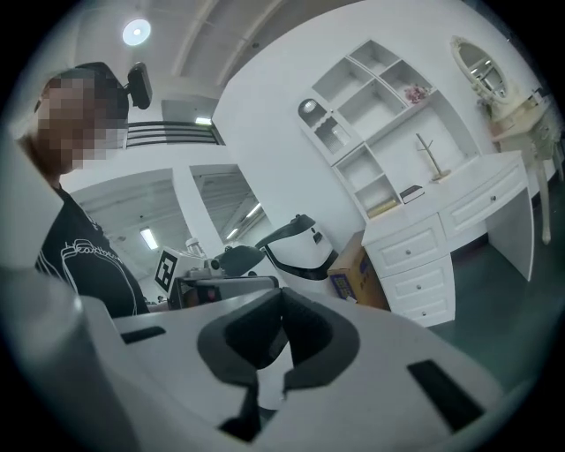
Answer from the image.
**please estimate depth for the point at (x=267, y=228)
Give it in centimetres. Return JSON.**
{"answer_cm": 427.5}

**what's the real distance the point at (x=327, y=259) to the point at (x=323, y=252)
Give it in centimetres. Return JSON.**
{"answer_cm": 6.9}

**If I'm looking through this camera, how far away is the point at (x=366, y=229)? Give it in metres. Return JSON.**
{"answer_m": 0.768}

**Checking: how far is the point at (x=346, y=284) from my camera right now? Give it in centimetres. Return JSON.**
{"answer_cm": 67.5}

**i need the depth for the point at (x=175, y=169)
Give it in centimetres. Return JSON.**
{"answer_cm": 127.3}

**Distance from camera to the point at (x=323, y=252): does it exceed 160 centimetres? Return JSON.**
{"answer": false}

